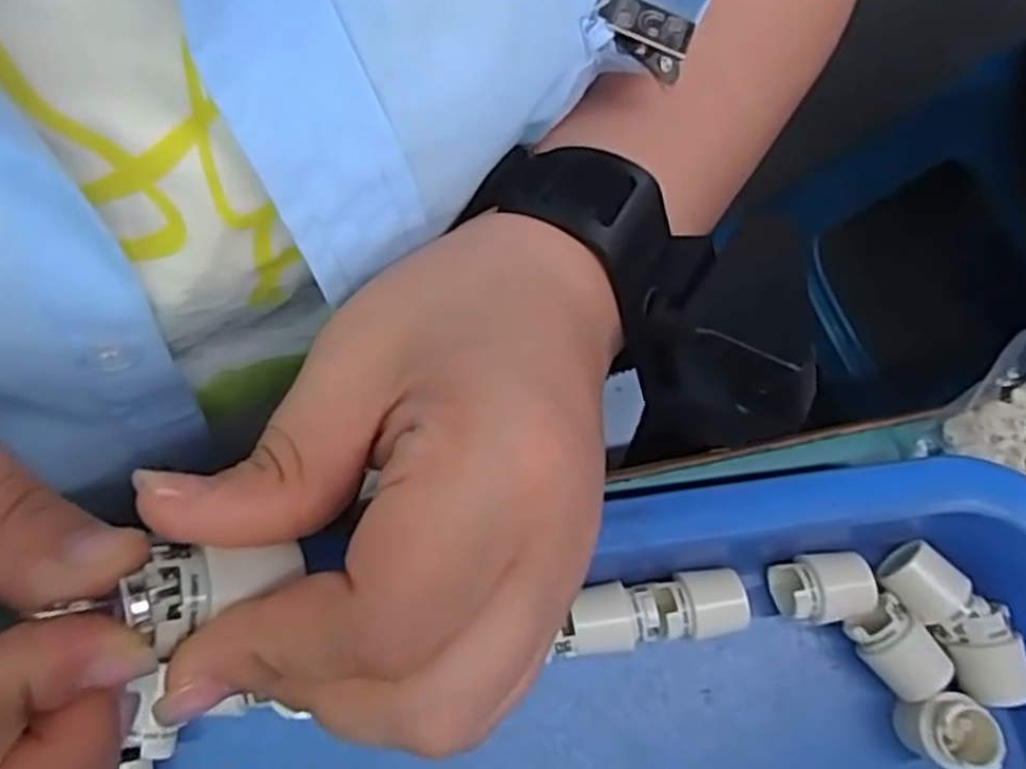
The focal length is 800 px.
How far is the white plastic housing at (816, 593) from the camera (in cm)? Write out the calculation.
Edge pixels: (769, 591), (878, 587)
Actual span ≈ 3.5 cm
Span in the image = √((878 − 769)² + (591 − 587)²) = 109 px
Depth = focal length × actual span ÷ span in the image = 800 × 3.5 ÷ 109 = 25.7 cm
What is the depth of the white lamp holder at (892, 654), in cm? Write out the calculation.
Edge pixels: (868, 616), (938, 694)
Actual span ≈ 3.4 cm
Span in the image = √((938 − 868)² + (694 − 616)²) = 105 px
Depth = focal length × actual span ÷ span in the image = 800 × 3.4 ÷ 105 = 25.9 cm
